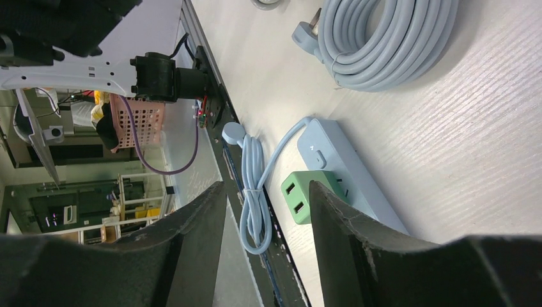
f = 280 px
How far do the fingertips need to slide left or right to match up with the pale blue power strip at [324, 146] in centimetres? Roughly 5.3cm right for the pale blue power strip at [324, 146].
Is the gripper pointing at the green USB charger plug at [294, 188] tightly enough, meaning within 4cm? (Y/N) N.
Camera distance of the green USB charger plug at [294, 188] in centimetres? It's about 22.6cm away.
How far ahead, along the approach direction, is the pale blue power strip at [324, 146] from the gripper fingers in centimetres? Close to 8.8cm.
